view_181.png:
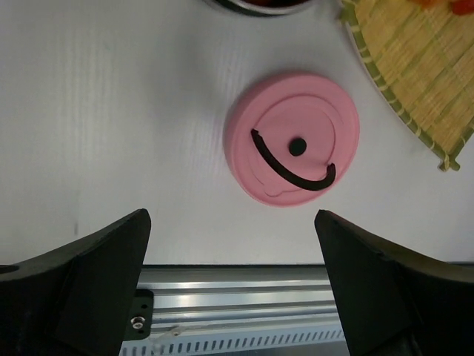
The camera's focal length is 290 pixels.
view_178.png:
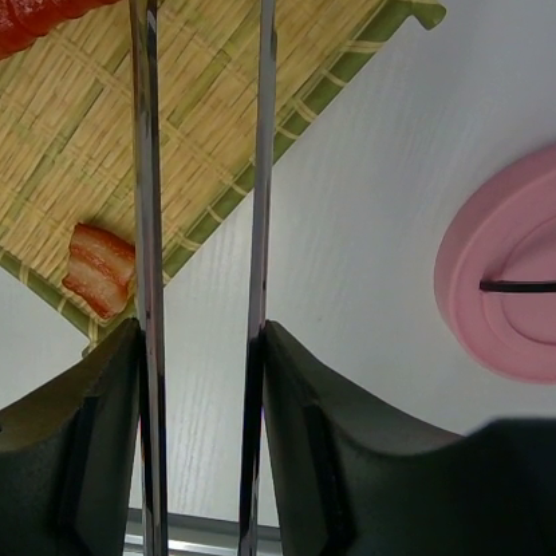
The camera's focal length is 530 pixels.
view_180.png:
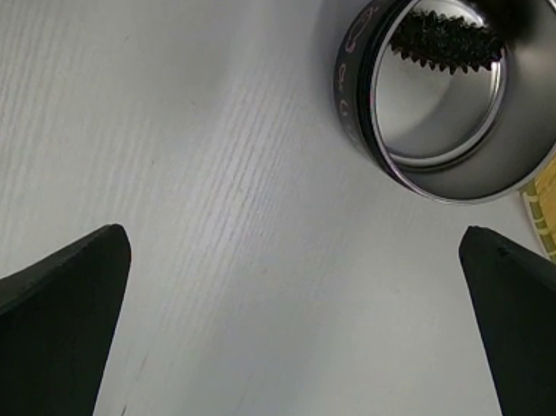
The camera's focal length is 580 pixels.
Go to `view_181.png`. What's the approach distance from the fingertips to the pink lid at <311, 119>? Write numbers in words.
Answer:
twelve centimetres
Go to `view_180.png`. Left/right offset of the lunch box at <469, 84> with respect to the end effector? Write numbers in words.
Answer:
ten centimetres right
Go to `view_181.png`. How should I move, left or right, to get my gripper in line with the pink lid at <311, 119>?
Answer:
right
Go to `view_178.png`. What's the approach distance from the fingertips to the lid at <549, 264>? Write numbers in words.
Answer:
seven centimetres
